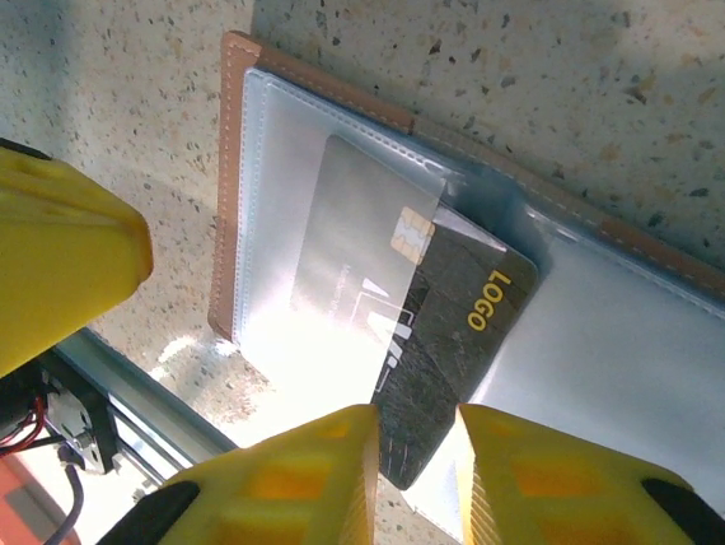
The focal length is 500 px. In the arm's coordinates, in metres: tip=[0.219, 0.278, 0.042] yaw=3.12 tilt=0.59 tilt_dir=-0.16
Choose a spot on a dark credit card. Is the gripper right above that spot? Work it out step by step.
Dark credit card: pixel (400, 270)
Going straight down, the gripper lands at: (465, 375)
Offset right in the image ≈ -0.017 m
Offset up in the image ≈ 0.021 m
Image right, in the arm's axes = (cos(yaw), sin(yaw)) = (cos(3.12), sin(3.12)) = (-1.000, 0.022)
Image up, in the arm's axes = (-sin(yaw), cos(yaw)) = (-0.022, -1.000)
Move = offset right × image right + offset up × image up = -0.017 × (-1.000, 0.022) + 0.021 × (-0.022, -1.000) = (0.017, -0.021) m
Target = tip + move = (0.219, 0.278) + (0.017, -0.021) = (0.236, 0.257) m
Length of the move = √(0.017² + (-0.021)²) = 0.027 m
Lined up (within 0.02 m)? 0.027 ≥ 0.02, so no
